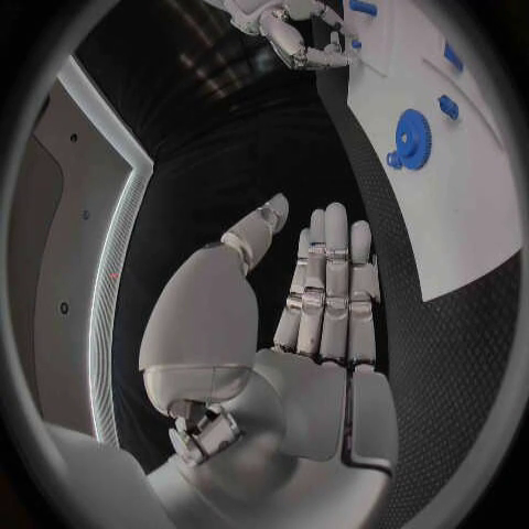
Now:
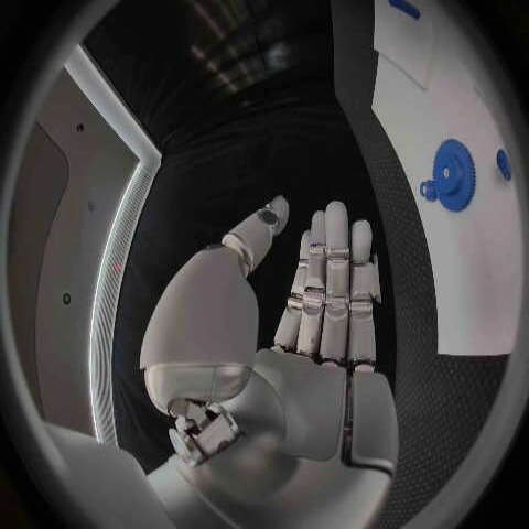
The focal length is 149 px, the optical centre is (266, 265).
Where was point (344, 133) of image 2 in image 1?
[329, 130]
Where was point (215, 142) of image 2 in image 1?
[206, 146]
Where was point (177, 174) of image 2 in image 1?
[171, 179]
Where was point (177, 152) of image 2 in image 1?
[169, 159]
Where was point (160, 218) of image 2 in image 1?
[155, 223]
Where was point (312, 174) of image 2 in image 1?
[300, 170]
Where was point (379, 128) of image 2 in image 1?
[355, 118]
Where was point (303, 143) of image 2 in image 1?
[291, 142]
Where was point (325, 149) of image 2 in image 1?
[312, 146]
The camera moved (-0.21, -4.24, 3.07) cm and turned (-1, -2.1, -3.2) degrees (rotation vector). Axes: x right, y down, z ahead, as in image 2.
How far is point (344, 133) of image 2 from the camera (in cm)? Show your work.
Match in image 1: (329, 130)
Lens distortion: too large to triangulate
Estimated depth ≈ 69.0 cm
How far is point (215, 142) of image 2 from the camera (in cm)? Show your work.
Match in image 1: (206, 146)
Lens distortion: too large to triangulate
Estimated depth ≈ 101.1 cm
